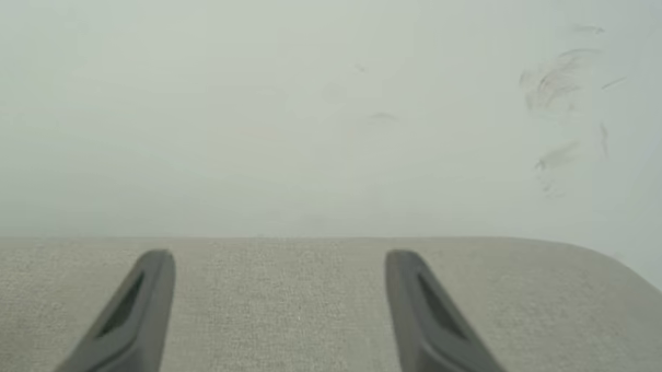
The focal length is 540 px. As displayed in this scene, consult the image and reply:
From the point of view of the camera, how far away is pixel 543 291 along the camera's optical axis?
1.395ft

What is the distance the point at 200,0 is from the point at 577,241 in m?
0.533

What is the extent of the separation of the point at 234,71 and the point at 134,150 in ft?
0.475

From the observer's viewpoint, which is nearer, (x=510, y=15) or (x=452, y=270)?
(x=452, y=270)

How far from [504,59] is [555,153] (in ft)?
0.433

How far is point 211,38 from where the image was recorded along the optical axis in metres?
0.558

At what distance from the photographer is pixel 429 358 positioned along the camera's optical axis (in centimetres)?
8.1

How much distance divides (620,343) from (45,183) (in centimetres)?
58.1

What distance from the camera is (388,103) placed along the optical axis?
0.605 metres

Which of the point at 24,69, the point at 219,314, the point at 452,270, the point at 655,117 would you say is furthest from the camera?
the point at 655,117

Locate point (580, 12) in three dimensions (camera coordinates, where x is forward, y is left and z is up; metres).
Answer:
(0.596, -0.257, 0.179)

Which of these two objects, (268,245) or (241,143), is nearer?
(268,245)

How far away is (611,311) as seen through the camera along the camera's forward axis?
410 millimetres

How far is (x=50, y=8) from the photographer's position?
52.6cm

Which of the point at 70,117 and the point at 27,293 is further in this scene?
the point at 70,117

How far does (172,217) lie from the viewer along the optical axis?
62.4cm

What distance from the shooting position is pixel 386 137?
0.619 metres

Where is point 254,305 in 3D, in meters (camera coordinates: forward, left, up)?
(0.370, 0.054, -0.085)

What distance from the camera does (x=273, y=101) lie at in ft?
1.931

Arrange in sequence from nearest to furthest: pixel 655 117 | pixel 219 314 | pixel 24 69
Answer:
1. pixel 219 314
2. pixel 24 69
3. pixel 655 117

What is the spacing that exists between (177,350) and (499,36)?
464 mm

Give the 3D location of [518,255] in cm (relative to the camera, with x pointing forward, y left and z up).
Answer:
(48.4, -16.3, -6.1)

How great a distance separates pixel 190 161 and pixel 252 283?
0.249m
